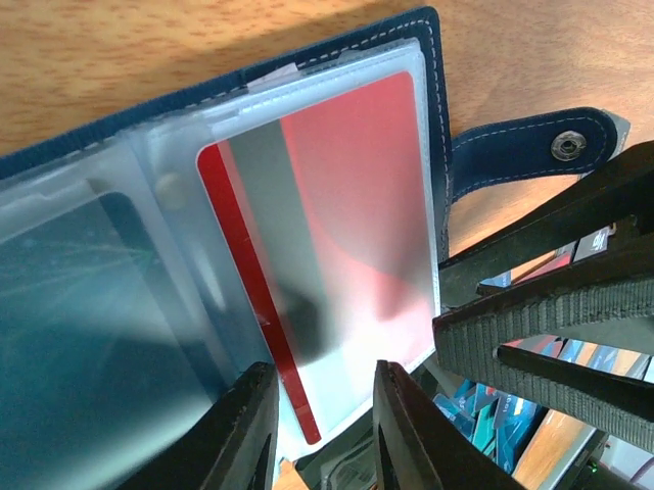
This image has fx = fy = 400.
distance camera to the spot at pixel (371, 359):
4.5 inches
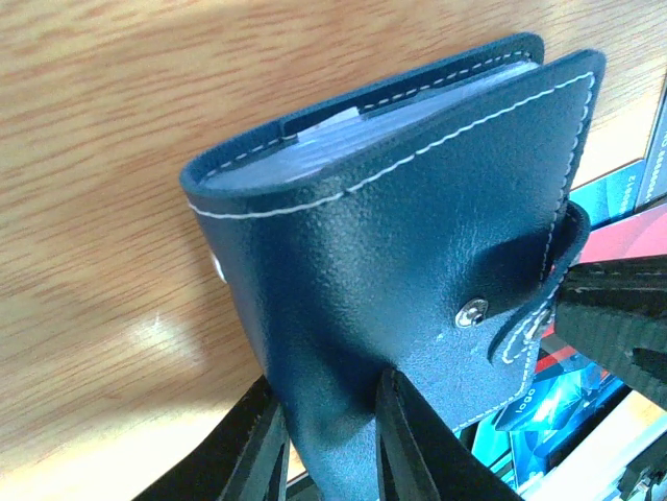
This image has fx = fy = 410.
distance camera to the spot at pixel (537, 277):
3.8 inches
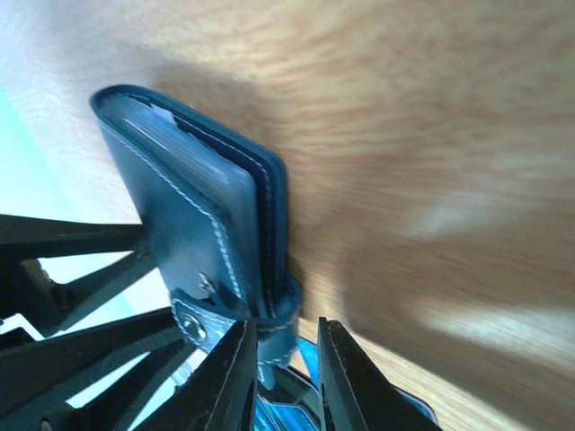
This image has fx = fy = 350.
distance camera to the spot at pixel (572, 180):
1.6 inches
